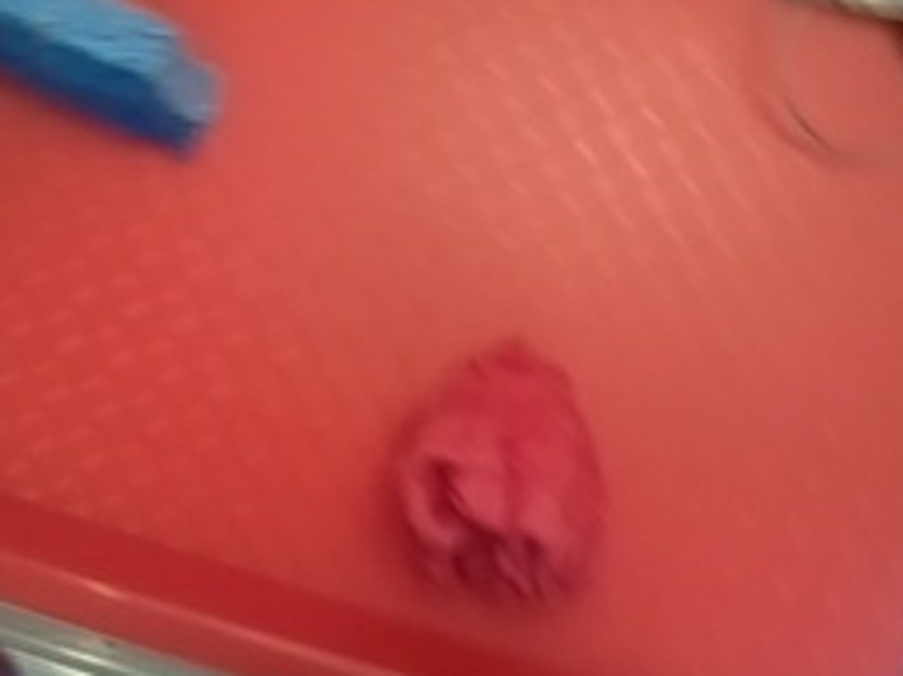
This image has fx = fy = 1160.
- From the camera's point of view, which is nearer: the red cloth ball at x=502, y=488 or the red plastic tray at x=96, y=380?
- The red cloth ball
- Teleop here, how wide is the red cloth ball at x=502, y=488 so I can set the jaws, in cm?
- 3.5 cm
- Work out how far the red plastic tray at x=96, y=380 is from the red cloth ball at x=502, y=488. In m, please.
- 0.098 m
